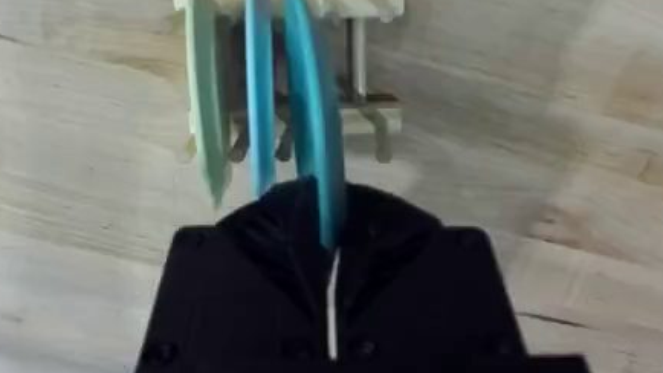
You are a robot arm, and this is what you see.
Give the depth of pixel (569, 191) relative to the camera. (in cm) Roughly 35.9cm.
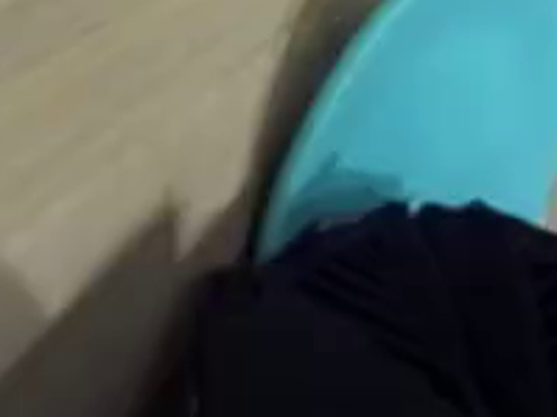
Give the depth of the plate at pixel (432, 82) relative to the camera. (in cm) Roughly 20.2cm.
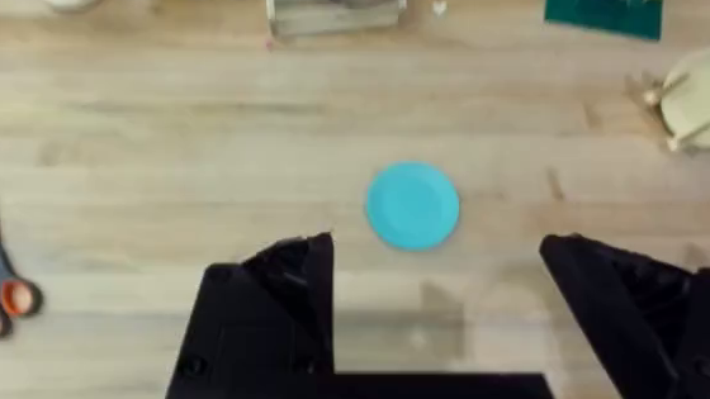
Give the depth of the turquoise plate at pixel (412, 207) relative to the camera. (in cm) Roughly 58.1cm.
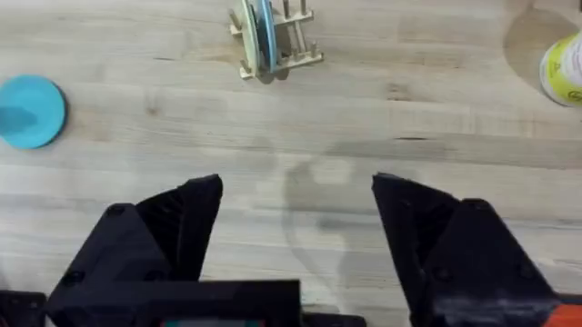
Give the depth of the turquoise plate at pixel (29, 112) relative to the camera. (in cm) Roughly 52.2cm.
